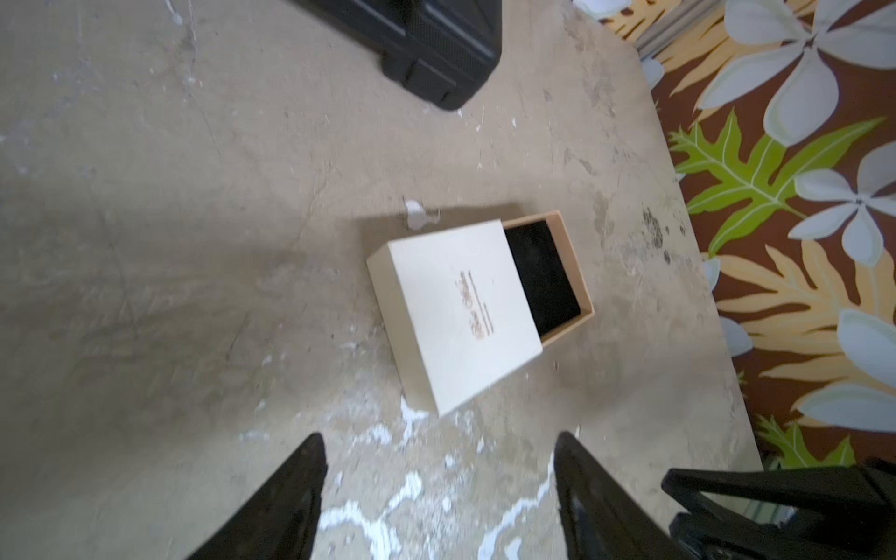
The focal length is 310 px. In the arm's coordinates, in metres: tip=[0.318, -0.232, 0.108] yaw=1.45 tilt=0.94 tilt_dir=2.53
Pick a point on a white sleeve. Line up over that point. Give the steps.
White sleeve: at (461, 315)
Spot straight below the gripper: (349, 424)
Offset right in the picture ≈ 0.049 m
Offset up in the picture ≈ 0.055 m
Picture right, in the arm's axes = (cos(yaw), sin(yaw)) = (cos(1.45), sin(1.45)) = (0.121, 0.993)
Picture up, in the arm's axes = (-sin(yaw), cos(yaw)) = (-0.993, 0.121)
Move = offset right × picture right + offset up × picture up = 0.049 × (0.121, 0.993) + 0.055 × (-0.993, 0.121) = (-0.049, 0.055) m
Goal = tip + move = (0.318, -0.232) + (-0.049, 0.055) = (0.269, -0.177) m
Distance to move = √((-0.049)² + 0.055²) = 0.074 m
Lined up already (within 0.02 m)? 0.074 ≥ 0.02, so no
